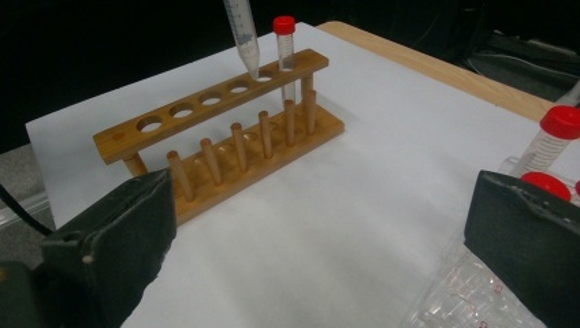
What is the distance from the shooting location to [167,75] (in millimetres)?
489

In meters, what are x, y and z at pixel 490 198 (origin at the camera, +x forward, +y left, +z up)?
(0.076, -0.052, -0.009)

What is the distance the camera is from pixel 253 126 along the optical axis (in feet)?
1.176

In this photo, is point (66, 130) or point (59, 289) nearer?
point (59, 289)

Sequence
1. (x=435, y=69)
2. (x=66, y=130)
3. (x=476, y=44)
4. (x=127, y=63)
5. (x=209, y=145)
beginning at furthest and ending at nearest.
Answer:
(x=476, y=44)
(x=127, y=63)
(x=435, y=69)
(x=66, y=130)
(x=209, y=145)

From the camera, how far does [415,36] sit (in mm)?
1424

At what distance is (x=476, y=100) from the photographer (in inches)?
15.79

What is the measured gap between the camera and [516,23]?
178.1cm

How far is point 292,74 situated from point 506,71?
1811 mm

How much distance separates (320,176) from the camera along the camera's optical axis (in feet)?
1.049

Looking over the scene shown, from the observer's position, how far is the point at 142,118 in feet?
0.859

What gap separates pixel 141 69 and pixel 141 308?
2.441ft

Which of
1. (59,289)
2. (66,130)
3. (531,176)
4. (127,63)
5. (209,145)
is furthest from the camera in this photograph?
(127,63)

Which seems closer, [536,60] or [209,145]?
[209,145]

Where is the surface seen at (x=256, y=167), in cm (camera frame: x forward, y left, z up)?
(31.3, 3.5, -0.4)

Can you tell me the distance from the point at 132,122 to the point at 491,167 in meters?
0.363

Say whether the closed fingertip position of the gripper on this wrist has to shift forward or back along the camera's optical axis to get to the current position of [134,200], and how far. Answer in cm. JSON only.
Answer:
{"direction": "back", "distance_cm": 4.4}

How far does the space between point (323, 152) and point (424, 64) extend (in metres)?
0.301

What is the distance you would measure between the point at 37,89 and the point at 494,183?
3.017 ft

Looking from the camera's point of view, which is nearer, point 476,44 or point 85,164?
point 85,164

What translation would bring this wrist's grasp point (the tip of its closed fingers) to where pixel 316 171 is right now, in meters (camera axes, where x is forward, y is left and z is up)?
(0.213, -0.021, -0.002)

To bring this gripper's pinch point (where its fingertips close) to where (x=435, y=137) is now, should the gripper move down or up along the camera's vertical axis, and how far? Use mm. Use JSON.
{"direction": "up", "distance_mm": 38}

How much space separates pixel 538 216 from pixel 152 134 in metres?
0.251

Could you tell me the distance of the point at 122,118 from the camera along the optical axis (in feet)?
1.356

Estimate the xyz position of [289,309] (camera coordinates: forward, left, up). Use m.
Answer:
(0.227, 0.000, -0.112)

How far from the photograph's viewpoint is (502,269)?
0.243 feet

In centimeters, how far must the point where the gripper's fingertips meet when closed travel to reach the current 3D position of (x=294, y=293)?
15.7
